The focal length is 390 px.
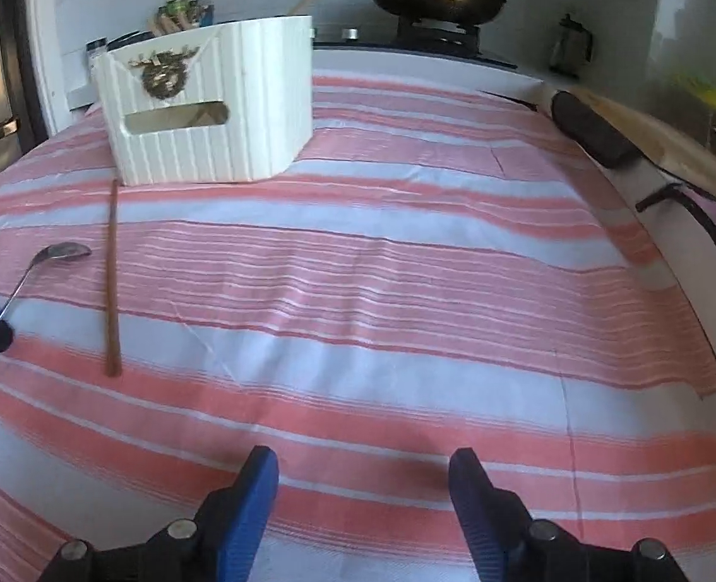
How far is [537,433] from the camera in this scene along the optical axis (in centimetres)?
13.0

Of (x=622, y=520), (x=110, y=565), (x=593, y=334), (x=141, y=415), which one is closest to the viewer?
(x=110, y=565)

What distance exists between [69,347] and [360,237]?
170mm

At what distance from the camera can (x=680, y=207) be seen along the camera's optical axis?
0.620ft

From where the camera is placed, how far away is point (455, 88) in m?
0.573

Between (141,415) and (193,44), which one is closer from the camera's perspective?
(141,415)

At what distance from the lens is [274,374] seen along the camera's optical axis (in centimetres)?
14.9

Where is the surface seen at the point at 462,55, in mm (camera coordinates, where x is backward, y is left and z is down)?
(-648, -199, -474)

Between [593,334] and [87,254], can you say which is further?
[87,254]

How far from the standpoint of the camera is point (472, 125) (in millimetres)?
417

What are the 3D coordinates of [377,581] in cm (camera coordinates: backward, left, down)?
(-9.1, -0.6, 8.5)

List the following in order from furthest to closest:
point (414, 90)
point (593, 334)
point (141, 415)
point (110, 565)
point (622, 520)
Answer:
point (414, 90) > point (593, 334) > point (141, 415) > point (622, 520) > point (110, 565)

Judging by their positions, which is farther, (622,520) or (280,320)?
(280,320)

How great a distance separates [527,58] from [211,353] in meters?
1.240

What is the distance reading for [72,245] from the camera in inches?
8.41

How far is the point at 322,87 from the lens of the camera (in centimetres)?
53.3

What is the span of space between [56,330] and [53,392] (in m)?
0.044

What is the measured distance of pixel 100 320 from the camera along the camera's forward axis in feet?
0.553

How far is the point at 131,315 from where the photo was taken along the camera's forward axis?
0.563 feet

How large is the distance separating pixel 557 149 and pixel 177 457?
443 millimetres

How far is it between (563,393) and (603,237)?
13.9 centimetres

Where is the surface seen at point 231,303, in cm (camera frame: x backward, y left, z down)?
(-17.9, 6.0, 0.5)

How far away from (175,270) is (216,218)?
54mm
